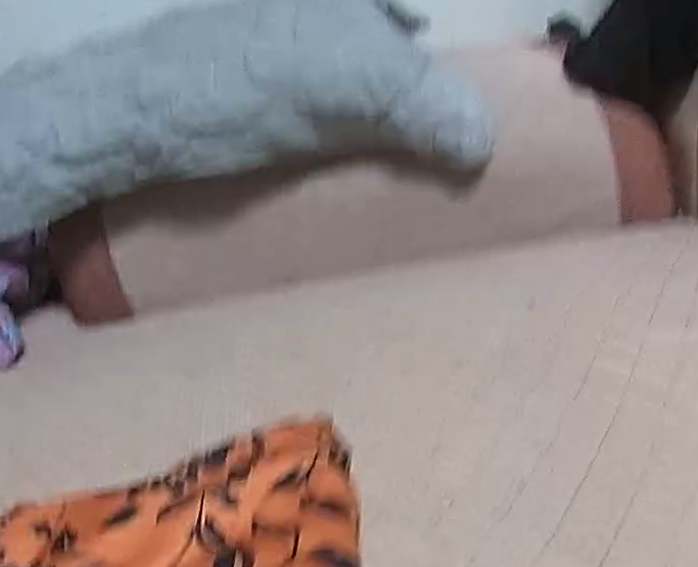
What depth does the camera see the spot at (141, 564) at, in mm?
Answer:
Roughly 289 mm
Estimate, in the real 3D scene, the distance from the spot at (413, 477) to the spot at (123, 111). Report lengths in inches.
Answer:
Roughly 19.5 in
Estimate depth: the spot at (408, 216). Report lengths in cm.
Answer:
Roughly 73.4 cm
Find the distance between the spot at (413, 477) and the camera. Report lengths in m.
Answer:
Roughly 0.401 m
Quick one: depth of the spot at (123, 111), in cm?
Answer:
Roughly 65.0 cm
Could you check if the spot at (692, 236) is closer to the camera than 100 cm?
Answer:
Yes
